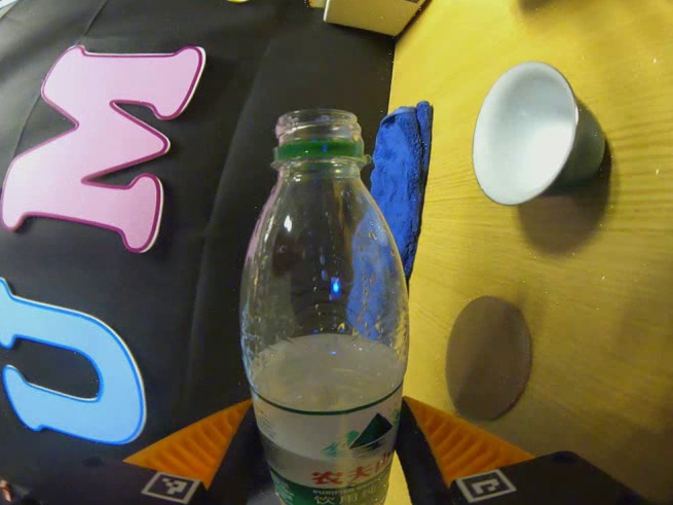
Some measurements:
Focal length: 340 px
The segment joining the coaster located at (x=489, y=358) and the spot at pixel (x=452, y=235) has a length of 13.6 centimeters.
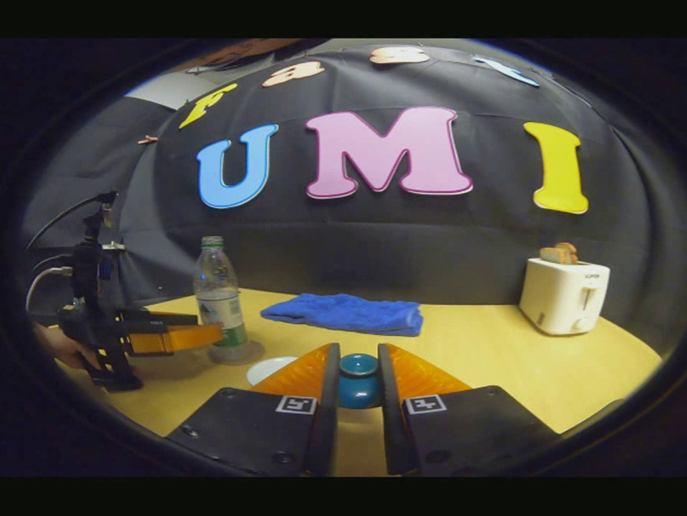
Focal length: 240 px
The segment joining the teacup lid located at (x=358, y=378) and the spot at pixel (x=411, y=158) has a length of 51.1 centimeters.
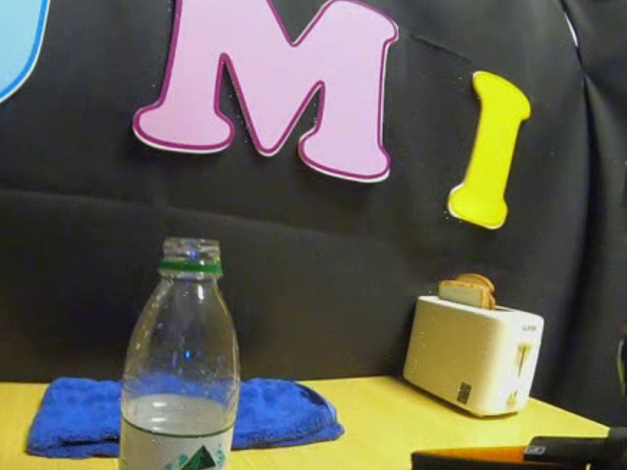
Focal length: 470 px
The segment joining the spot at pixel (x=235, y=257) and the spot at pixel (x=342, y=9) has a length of 44.0 centimeters.
